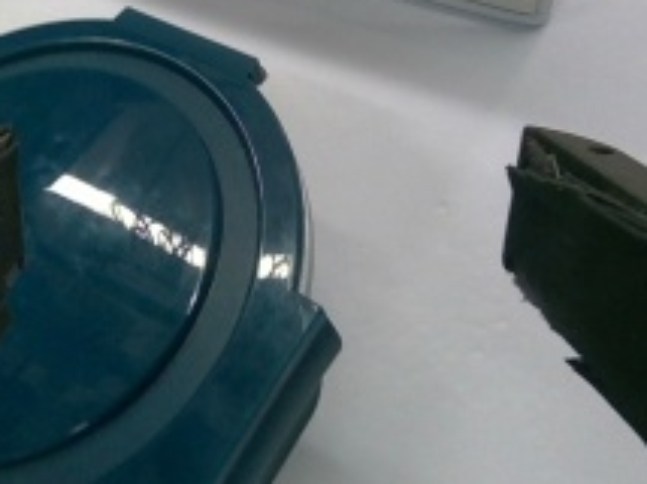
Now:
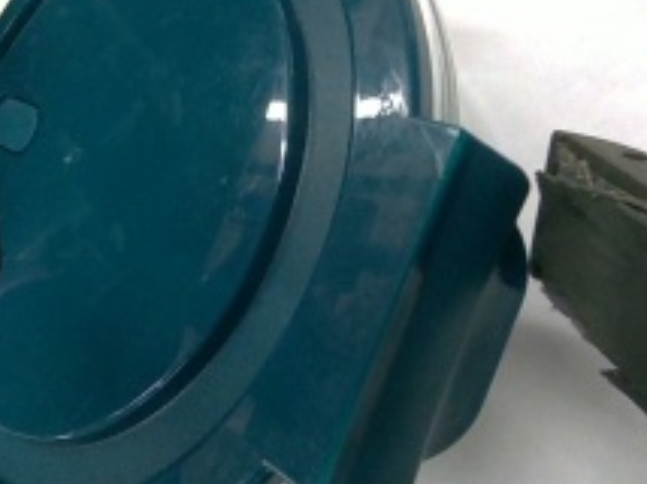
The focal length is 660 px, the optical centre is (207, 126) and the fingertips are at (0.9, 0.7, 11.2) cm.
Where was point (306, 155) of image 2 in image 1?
[212, 289]
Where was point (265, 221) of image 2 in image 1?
[172, 335]
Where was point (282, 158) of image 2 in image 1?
[193, 293]
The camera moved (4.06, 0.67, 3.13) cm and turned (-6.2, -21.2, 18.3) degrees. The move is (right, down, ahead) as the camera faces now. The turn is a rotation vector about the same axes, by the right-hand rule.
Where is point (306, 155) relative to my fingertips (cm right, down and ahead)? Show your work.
Same point in image 1: (212, 289)
Lens distortion: small
With the camera's turn undone = (212, 289) rotated by (6.2, 21.2, -18.3) degrees = (507, 175)
Parallax in x = 507 - 306 = 201 px
Pixels from centre = 507 - 207 = 300 px
Depth = (focal length * move right - pixels from centre * move ahead) / parallax = (660 * 4.06 - 300 * 3.13) / 201 = (2679.6 - 939) / 201 = 1740.6 / 201 = 8.7 cm
Right of the camera = (x - centre x) * depth / focal length = (306 - 207) * 8.7 / 660 = 1.3 cm
Down from the camera = (y - centre y) * depth / focal length = (155 - 126) * 8.7 / 660 = 0.4 cm
Offset = (right, down, depth) - fingertips = (1.3, 0.4, 8.7) - (0.9, 0.7, 11.2) = (0.4, -0.3, -2.5) cm
Between the fingers? maybe
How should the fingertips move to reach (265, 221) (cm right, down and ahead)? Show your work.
Same point in image 1: (172, 335)
Lens distortion: small
With the camera's turn undone = (172, 335) rotated by (6.2, 21.2, -18.3) degrees = (478, 231)
Parallax in x = 478 - 265 = 213 px
Pixels from centre = 478 - 207 = 271 px
Depth = (focal length * move right - pixels from centre * move ahead) / parallax = (660 * 4.06 - 271 * 3.13) / 213 = (2679.6 - 848.23) / 213 = 1831.37 / 213 = 8.6 cm
Right of the camera = (x - centre x) * depth / focal length = (265 - 207) * 8.6 / 660 = 0.8 cm
Down from the camera = (y - centre y) * depth / focal length = (221 - 126) * 8.6 / 660 = 1.2 cm
Offset = (right, down, depth) - fingertips = (0.8, 1.2, 8.6) - (0.9, 0.7, 11.2) = (-0.1, 0.5, -2.6) cm
Between the fingers? maybe
